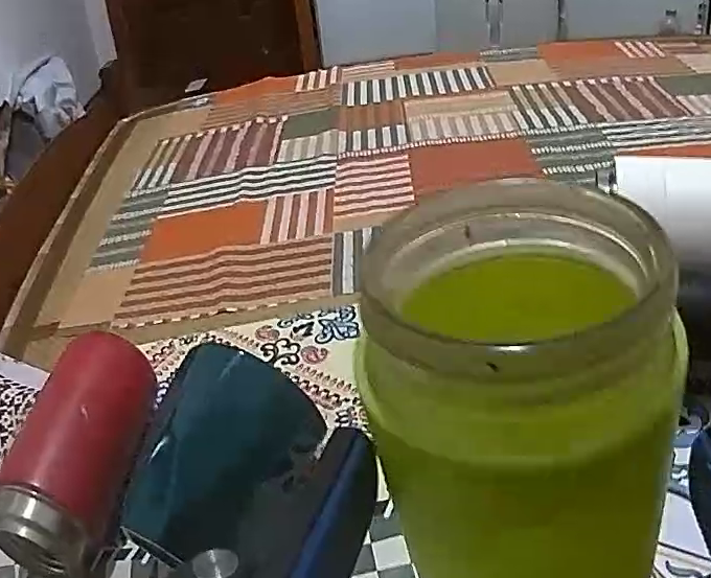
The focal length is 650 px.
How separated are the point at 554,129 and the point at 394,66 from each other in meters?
0.470

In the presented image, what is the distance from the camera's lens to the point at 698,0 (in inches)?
77.70

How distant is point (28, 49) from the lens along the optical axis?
201.6 centimetres

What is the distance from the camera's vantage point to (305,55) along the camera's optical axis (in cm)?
210.1

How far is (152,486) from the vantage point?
0.240m

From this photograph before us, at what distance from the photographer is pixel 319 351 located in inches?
14.81

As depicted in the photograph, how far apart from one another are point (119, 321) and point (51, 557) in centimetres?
53.9

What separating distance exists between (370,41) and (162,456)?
6.884ft

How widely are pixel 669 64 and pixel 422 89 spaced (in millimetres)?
525

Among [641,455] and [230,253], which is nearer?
[641,455]

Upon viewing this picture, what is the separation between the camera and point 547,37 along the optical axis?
5.634 feet

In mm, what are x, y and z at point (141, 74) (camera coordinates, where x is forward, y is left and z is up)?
(2725, 1026, 941)

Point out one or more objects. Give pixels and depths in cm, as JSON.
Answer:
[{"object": "green cup", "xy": [527, 461], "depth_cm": 9.1}]

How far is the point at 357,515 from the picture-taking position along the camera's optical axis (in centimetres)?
10.1

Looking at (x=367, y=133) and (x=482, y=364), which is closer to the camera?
(x=482, y=364)

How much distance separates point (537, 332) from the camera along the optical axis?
4.06 inches

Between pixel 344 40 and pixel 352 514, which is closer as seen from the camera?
pixel 352 514

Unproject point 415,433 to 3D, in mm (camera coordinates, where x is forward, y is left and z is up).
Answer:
(98, -9, -22)
